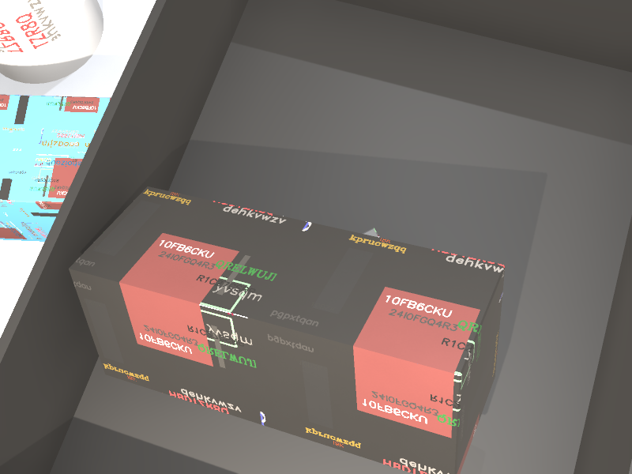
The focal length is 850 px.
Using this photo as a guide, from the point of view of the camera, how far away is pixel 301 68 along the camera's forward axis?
584 mm

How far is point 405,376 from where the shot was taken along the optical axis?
1.227 feet

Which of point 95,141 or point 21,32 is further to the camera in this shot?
point 21,32

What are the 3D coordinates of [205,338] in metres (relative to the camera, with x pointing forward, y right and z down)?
(0.420, -0.055, 0.050)

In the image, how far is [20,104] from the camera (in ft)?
1.672

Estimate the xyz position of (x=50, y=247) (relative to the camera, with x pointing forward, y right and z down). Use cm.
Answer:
(42.2, -13.2, 0.5)

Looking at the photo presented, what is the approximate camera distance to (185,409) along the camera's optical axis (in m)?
0.508

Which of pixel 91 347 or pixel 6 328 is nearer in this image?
pixel 6 328

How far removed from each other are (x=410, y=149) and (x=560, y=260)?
0.119 metres

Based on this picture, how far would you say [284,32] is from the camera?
595 millimetres

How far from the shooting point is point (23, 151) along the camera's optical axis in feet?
1.636

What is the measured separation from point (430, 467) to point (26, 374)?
20.9 centimetres

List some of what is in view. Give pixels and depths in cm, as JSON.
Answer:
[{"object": "box", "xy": [297, 326], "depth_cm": 38.8}]

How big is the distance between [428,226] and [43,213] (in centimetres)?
23.6

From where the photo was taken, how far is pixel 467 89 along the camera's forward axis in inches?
22.47

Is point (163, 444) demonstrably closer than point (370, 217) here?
Yes

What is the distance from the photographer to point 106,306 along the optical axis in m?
0.439

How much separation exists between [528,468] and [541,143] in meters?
0.207
